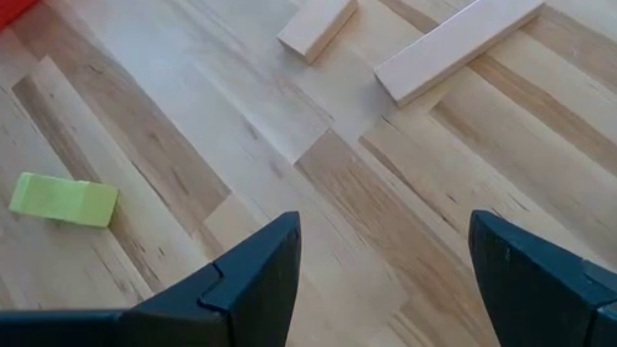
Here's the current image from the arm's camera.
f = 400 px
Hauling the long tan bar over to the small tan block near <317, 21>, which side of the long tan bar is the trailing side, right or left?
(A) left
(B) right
B
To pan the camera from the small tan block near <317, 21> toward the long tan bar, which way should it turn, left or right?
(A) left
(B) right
B
